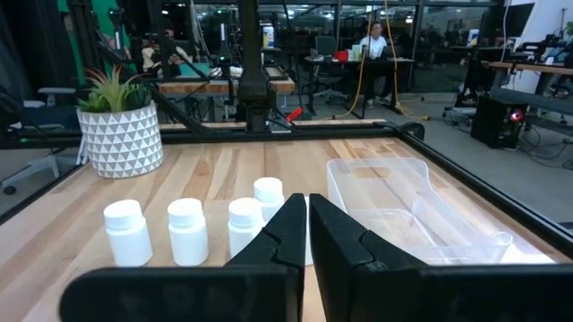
Does dragging the round cap at (122,213) leftward take it away from the middle of the image?

yes

If the camera image were accidentally flipped horizontally once, which side of the gripper would the round cap at (122,213) be on, right or left?

right

